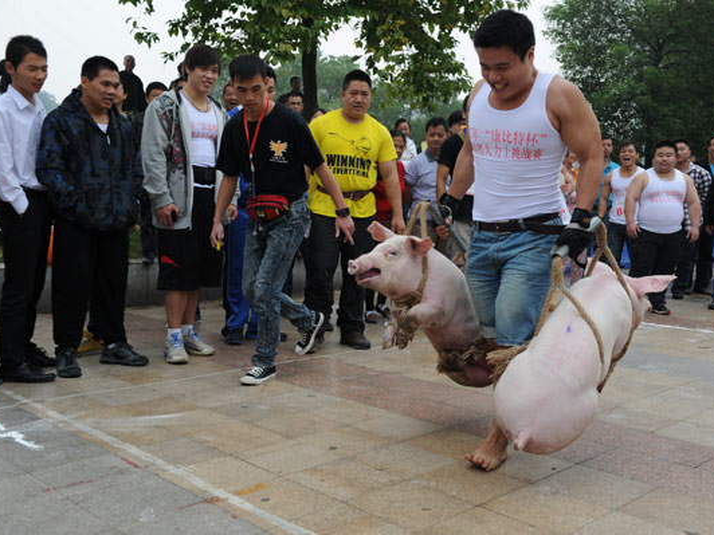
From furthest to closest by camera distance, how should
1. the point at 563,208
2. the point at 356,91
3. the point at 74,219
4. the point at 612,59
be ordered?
the point at 612,59, the point at 356,91, the point at 74,219, the point at 563,208

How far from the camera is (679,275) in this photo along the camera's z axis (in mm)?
10911

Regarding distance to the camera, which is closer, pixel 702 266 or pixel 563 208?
pixel 563 208

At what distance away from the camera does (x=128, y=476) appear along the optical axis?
11.8 ft

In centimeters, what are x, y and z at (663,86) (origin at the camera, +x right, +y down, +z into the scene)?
(1568, -926, 3767)

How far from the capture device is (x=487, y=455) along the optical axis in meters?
3.73

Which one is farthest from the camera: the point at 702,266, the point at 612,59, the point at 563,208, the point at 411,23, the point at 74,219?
the point at 612,59

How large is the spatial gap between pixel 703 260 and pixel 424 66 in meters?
8.34

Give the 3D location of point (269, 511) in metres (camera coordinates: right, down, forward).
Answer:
(-0.38, 1.06, 3.22)

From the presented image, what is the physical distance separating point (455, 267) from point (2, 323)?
333cm

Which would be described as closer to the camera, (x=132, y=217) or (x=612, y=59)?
(x=132, y=217)

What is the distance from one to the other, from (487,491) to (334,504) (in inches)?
29.3

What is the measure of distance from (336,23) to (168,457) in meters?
12.7

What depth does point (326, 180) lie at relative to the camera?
226 inches

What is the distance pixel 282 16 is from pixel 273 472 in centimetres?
1153

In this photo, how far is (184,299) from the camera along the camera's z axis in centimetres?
623

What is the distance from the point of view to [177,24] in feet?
53.8

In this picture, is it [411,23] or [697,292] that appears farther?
[411,23]

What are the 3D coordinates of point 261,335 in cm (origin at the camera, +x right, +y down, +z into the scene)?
(-72, 51, 554)

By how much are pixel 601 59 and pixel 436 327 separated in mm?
42471

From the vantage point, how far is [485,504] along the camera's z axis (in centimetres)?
334

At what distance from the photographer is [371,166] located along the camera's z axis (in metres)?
6.74

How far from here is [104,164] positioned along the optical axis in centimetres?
569
